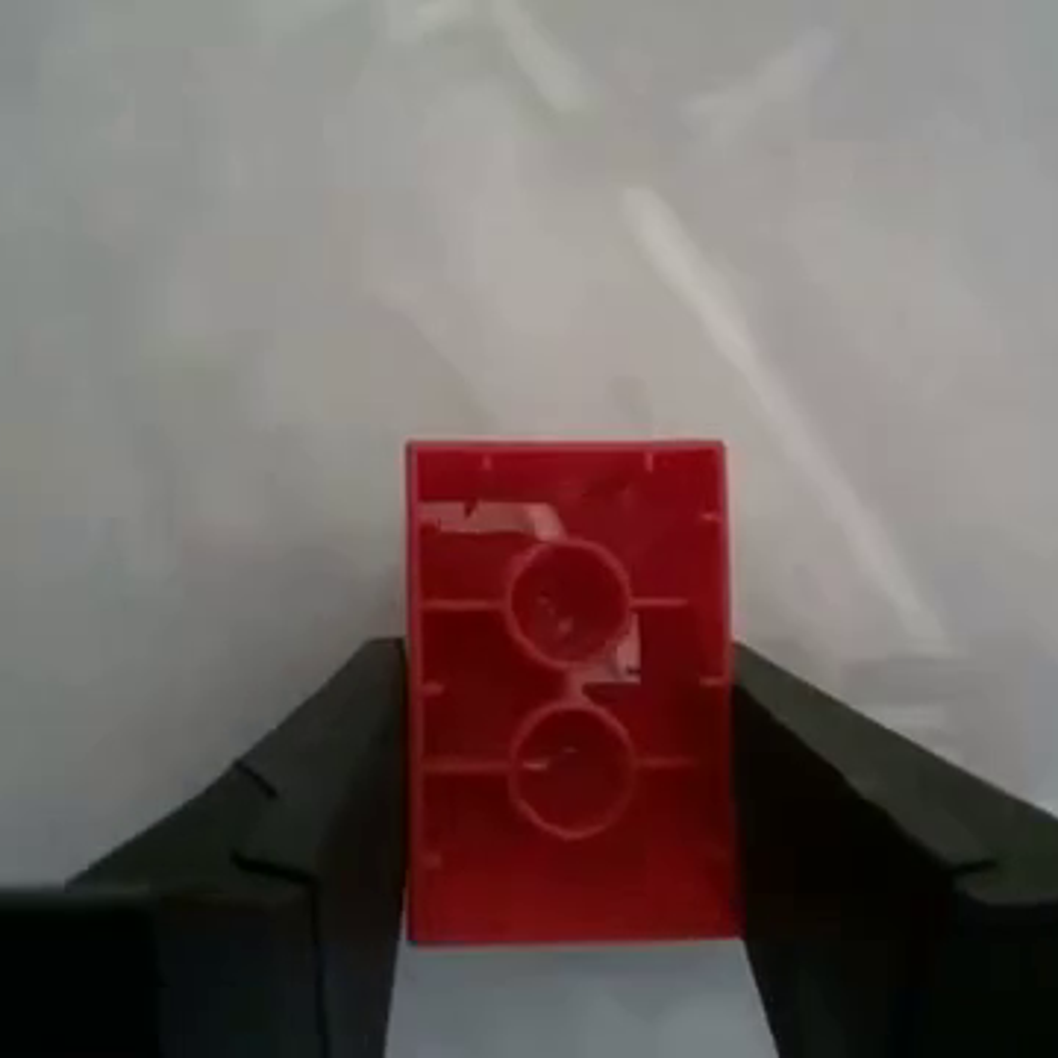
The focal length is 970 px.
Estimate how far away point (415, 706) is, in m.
0.093
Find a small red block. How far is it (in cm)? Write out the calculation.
Pixel: (568, 692)
Edges: (574, 442), (574, 941)
Size in the image = 941 - 442 = 499 px
True size: about 4.9 cm
Distance = focal length * true size / size in the image = 970 * 4.9 / 499 = 9.5 cm
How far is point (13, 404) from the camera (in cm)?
12.9
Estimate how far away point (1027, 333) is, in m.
0.119
